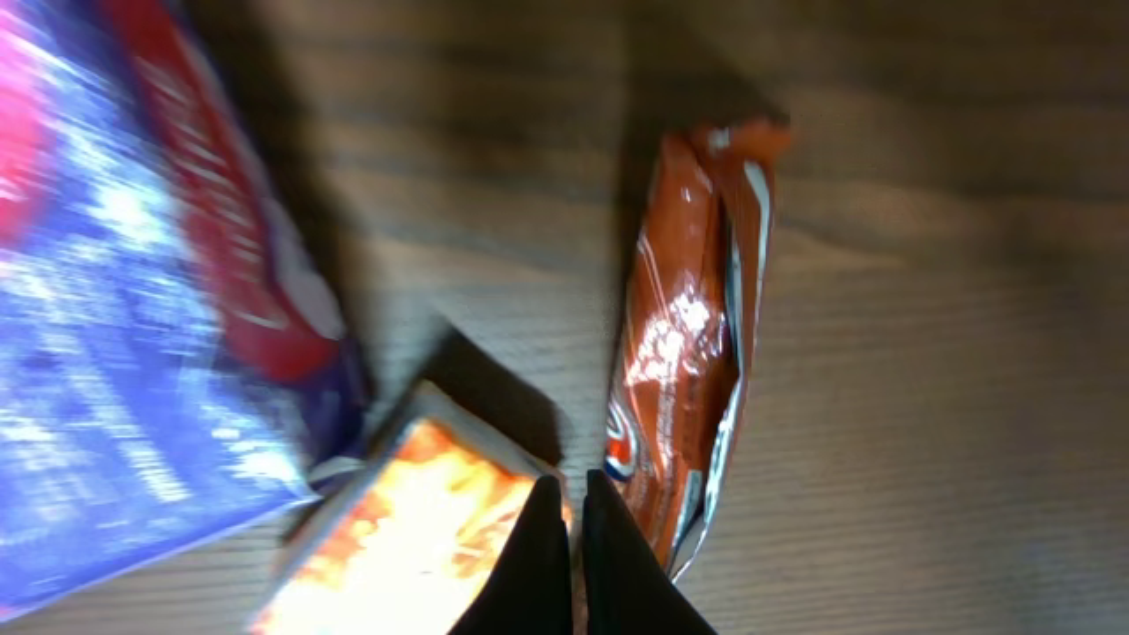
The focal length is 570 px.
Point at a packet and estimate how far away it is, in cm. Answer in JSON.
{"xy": [182, 388], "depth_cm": 10.1}
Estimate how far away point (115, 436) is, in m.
0.099
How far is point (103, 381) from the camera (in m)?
0.097
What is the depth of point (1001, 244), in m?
0.177
